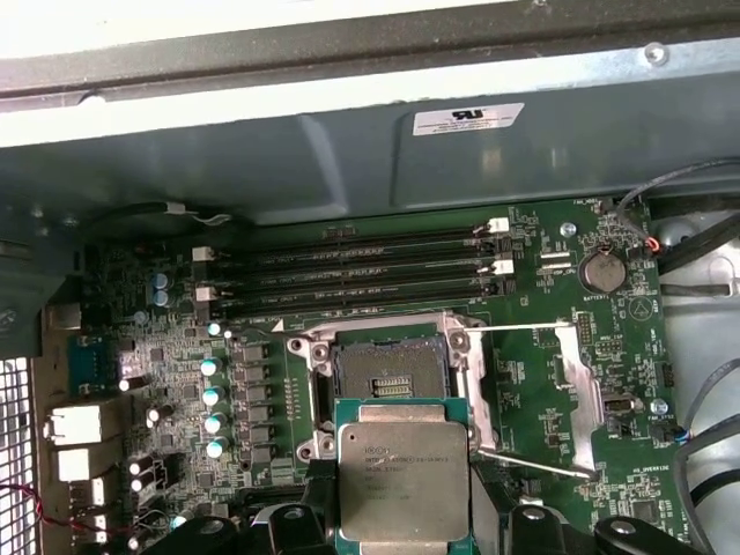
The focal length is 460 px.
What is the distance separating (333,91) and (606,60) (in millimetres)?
56

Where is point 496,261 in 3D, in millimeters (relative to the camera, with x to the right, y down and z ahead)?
(62, -11, 222)

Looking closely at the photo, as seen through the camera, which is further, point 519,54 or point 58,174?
point 58,174

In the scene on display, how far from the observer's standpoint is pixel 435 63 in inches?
3.63

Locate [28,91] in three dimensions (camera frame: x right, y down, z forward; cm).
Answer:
(-7.1, -4.0, 9.4)

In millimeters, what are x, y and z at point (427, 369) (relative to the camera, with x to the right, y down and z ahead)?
(29, 44, 233)

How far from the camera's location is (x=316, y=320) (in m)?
0.24

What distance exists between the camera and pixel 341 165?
162mm

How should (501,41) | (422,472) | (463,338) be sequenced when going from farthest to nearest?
(463,338)
(422,472)
(501,41)

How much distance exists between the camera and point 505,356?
23.5 cm

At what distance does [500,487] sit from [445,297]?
12.0 centimetres

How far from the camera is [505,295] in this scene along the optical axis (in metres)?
0.24

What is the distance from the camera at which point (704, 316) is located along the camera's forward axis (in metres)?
0.25

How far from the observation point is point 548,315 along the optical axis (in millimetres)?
236

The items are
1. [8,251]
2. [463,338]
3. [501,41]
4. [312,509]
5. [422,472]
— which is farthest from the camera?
[463,338]

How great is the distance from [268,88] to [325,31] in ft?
0.05

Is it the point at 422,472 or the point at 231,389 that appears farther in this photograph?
the point at 231,389

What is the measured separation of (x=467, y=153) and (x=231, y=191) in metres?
0.09

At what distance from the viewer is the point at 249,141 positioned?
136mm

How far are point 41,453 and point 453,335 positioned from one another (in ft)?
0.65

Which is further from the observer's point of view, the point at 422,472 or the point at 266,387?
the point at 266,387

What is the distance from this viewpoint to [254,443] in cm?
23.3

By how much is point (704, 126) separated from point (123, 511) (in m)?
0.30
